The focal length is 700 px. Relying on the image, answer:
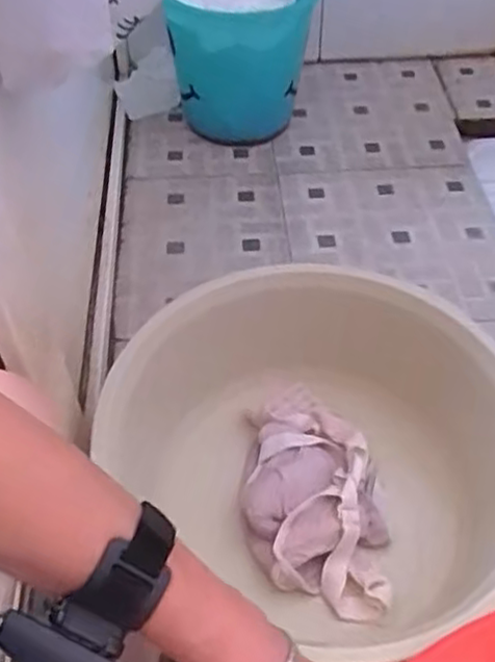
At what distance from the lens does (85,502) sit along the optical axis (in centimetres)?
35.3

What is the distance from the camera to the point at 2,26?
468 millimetres

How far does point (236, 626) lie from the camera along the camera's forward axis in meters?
0.366

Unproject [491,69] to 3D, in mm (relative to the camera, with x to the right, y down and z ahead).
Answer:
(416, -445, 1173)

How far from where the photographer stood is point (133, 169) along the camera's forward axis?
103.6 centimetres

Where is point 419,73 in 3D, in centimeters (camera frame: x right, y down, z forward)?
(29.2, -43.6, 116.8)

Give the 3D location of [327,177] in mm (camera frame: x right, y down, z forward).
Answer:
(115, -222, 1005)

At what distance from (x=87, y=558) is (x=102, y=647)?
0.149 feet

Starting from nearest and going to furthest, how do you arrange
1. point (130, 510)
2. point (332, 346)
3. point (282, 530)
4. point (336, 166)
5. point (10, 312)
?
point (130, 510) → point (10, 312) → point (282, 530) → point (332, 346) → point (336, 166)

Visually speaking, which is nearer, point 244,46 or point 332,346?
point 332,346

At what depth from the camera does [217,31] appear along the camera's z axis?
33.15 inches

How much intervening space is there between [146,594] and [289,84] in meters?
0.812

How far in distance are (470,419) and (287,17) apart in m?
0.543

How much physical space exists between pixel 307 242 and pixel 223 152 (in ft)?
0.698

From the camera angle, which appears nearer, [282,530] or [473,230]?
[282,530]

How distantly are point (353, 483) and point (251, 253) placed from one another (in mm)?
366

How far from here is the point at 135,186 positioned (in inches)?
39.45

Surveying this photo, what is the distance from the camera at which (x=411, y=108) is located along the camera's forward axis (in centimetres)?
108.5

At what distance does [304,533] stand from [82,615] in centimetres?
29.5

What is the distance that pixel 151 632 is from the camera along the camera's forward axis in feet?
1.176

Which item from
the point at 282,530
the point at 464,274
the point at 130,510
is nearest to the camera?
the point at 130,510

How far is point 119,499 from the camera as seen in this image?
14.34 inches
